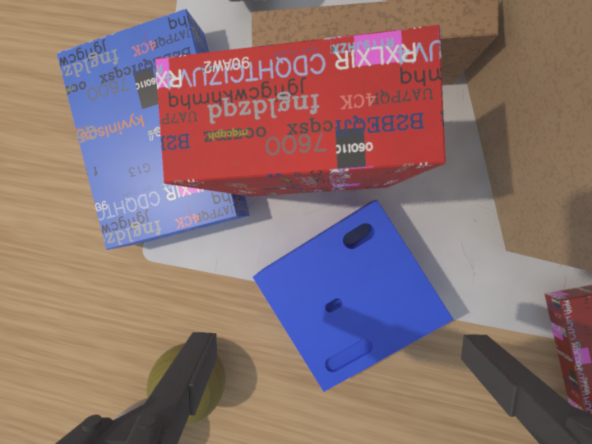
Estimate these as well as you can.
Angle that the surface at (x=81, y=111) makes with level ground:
0°
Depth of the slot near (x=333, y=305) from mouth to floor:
0.9 centimetres
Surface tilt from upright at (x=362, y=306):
90°
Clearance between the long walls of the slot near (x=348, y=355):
1.1 centimetres
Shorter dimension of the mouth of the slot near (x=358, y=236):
1.2 centimetres
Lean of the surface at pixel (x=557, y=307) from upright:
0°
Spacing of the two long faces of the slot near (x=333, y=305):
0.7 centimetres
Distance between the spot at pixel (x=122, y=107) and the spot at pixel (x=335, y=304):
21.1 centimetres
